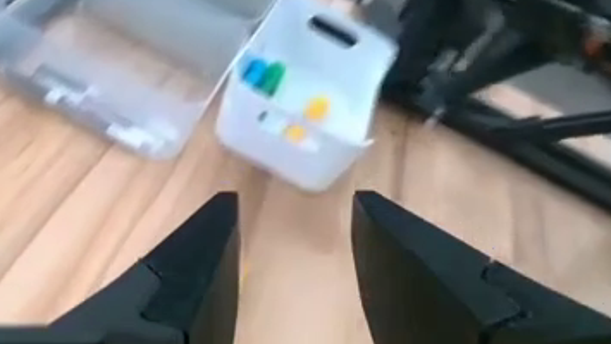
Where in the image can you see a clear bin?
(143, 14)

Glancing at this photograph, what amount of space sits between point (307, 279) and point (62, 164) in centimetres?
21.6

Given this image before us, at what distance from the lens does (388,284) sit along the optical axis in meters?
0.088

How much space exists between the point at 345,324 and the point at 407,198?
174 millimetres

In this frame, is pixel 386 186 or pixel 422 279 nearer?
pixel 422 279

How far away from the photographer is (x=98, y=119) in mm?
447

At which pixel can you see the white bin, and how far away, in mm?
(339, 50), 611 mm

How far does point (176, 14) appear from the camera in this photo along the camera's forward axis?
515mm

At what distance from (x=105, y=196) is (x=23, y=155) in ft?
0.235

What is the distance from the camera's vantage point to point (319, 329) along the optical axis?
43.7cm

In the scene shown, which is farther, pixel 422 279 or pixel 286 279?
pixel 286 279

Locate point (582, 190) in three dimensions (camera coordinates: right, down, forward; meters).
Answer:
(0.333, 0.020, 0.715)

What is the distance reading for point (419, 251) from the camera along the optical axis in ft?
0.262

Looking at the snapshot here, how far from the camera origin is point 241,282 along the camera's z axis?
432 mm

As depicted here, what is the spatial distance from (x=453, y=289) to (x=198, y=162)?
17.13 inches

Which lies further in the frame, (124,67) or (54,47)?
(124,67)

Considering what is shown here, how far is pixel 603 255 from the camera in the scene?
2.176ft

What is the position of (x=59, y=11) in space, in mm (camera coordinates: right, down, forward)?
(-243, -158, 517)

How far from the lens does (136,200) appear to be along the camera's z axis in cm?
43.6
